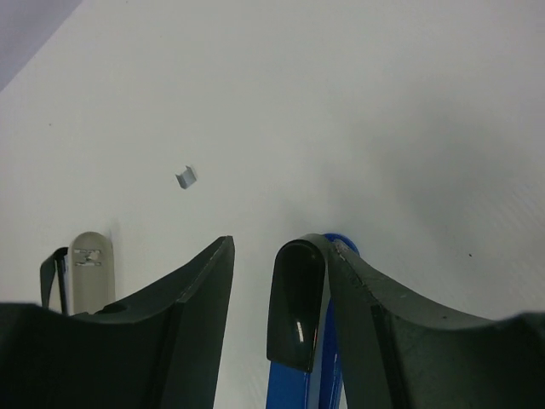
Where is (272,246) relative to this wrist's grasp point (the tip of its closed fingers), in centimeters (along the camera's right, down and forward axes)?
(-0.4, 1.0, 8.5)

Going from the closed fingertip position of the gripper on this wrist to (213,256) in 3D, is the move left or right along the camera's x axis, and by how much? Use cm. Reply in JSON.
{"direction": "left", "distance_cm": 2.4}

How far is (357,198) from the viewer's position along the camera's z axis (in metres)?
0.216

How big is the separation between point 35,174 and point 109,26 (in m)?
0.185

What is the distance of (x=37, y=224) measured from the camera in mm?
353

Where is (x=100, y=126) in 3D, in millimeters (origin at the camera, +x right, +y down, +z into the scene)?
(-181, -81, 339)

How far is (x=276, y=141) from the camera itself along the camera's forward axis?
249 millimetres

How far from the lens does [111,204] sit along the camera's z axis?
31.1 centimetres

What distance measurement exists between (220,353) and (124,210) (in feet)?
0.723

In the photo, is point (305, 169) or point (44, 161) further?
point (44, 161)

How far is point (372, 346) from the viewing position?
7.7 cm

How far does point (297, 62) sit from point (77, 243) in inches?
9.11

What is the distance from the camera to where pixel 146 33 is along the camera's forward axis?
0.338 m

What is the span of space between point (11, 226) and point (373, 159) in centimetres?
39.9

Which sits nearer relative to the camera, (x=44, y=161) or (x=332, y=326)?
(x=332, y=326)

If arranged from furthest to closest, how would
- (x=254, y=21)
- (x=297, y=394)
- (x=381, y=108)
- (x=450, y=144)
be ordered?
1. (x=254, y=21)
2. (x=381, y=108)
3. (x=450, y=144)
4. (x=297, y=394)

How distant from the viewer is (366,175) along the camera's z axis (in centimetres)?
21.7

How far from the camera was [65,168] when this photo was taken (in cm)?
35.2

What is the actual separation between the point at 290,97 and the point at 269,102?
1.8 centimetres

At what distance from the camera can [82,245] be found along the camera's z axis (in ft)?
0.908

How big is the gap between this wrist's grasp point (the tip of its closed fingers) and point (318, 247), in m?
0.022

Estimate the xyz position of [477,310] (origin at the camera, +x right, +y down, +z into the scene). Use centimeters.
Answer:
(10.8, 5.7, 17.8)

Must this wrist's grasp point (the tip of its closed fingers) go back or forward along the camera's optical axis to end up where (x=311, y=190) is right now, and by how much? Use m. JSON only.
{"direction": "forward", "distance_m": 0.081}

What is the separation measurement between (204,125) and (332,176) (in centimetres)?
12.3

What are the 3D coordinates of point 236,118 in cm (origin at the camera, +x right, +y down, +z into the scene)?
(-3.3, -7.0, 26.9)

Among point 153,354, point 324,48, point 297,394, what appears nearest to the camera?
point 153,354

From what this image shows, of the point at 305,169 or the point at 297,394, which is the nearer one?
the point at 297,394
